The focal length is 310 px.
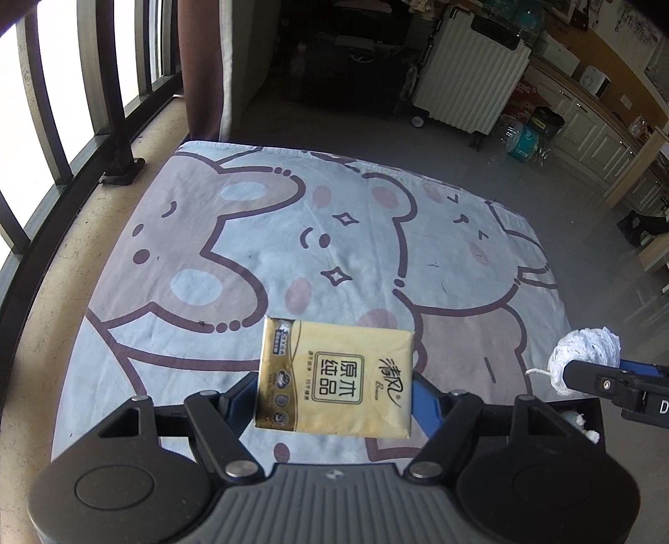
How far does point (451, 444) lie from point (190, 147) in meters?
0.57

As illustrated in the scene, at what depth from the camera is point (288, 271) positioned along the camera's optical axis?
365 millimetres

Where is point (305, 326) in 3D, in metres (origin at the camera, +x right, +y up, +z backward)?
(-0.013, -0.010, -0.139)

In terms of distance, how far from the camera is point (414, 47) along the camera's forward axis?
3.100 ft

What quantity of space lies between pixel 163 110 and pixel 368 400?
888mm

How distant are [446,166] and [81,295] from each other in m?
1.05

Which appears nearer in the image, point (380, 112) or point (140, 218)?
point (140, 218)

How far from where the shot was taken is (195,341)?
0.30m

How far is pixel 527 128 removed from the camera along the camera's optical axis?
3.417ft

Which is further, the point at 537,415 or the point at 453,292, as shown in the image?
the point at 453,292

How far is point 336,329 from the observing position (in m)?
0.14

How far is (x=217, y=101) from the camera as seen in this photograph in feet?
1.46

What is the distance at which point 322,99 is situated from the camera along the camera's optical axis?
915 mm

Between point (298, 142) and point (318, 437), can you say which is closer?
point (318, 437)

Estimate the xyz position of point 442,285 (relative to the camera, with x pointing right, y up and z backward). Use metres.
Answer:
(0.148, 0.026, -0.405)

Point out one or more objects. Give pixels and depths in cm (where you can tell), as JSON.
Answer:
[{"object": "cartoon-bear blanket", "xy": [293, 234], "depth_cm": 39.5}, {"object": "yellow tissue pack", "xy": [335, 379], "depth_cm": 13.2}, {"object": "white lace roll", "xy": [586, 352]}]

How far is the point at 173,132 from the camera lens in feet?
1.89

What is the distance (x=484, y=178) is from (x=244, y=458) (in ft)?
3.85
